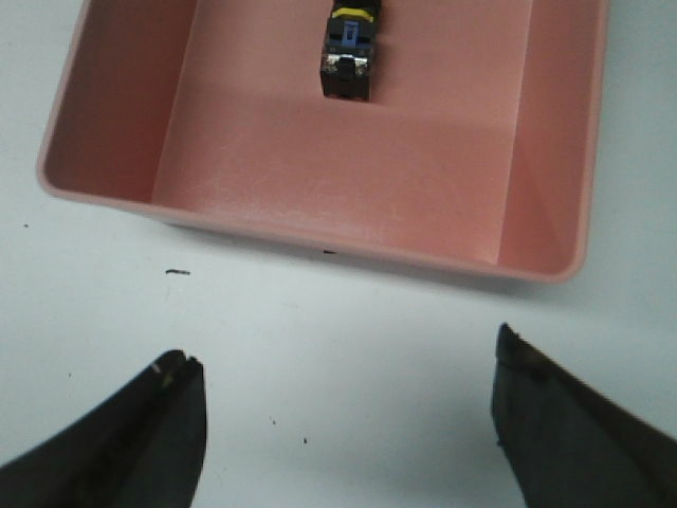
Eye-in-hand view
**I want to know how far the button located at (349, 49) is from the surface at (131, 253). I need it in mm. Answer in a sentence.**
Measured in 3D, the distance from the button located at (349, 49) to the surface at (131, 253) is 183 mm.

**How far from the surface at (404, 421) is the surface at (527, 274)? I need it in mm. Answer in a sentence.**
The real-world distance between the surface at (527, 274) and the surface at (404, 421) is approximately 139 mm.

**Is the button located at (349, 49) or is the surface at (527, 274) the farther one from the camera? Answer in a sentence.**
Seen from the camera, of the button located at (349, 49) and the surface at (527, 274) the further one is the button located at (349, 49).

